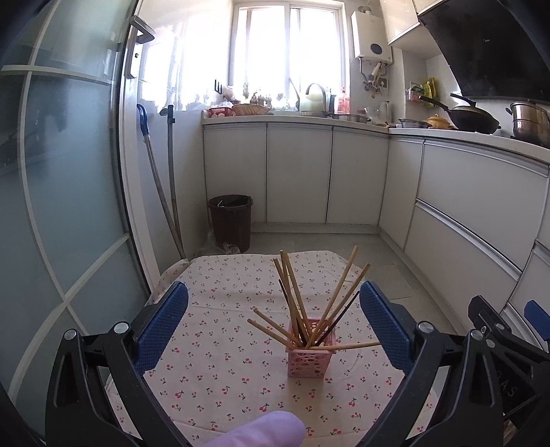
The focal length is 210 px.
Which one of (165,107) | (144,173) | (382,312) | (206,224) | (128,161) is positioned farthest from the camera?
(206,224)

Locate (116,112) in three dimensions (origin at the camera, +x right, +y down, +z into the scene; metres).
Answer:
(-0.352, -0.249, 0.319)

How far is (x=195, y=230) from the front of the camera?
1147 millimetres

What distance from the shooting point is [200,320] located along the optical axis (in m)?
0.436

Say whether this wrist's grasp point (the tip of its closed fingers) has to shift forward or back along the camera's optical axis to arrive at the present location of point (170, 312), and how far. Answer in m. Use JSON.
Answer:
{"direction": "back", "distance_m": 0.045}

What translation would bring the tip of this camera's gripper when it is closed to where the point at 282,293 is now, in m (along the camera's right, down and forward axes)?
(0.018, 0.142, 0.394)

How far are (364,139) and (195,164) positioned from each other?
104.0 cm

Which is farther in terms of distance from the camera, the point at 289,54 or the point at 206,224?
the point at 289,54

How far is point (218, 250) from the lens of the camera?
1131mm

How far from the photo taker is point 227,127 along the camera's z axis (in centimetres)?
117.2

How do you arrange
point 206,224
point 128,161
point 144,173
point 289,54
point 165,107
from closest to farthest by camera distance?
1. point 128,161
2. point 144,173
3. point 165,107
4. point 206,224
5. point 289,54

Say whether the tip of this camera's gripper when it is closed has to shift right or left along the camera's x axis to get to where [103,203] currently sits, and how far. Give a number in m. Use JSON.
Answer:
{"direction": "left", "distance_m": 0.366}

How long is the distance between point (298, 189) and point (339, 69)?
51.49 inches

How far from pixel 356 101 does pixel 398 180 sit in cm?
90.8

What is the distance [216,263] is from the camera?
65.9 centimetres

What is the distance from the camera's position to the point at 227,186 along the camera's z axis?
1.320 metres

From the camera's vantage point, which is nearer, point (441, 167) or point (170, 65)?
point (170, 65)

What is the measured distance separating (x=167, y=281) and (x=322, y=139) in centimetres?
111.4

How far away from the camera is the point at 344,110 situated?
1613mm

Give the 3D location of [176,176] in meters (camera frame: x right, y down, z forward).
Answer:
(-0.462, -0.226, 0.900)

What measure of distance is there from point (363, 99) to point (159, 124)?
165.9cm

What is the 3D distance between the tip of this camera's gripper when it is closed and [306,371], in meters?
0.283

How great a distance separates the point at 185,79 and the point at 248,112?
494 millimetres

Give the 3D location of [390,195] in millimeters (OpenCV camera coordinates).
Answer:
(744, -190, 1222)

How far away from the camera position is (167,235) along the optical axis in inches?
31.37

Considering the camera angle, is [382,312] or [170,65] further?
[170,65]

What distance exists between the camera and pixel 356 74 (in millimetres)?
1422
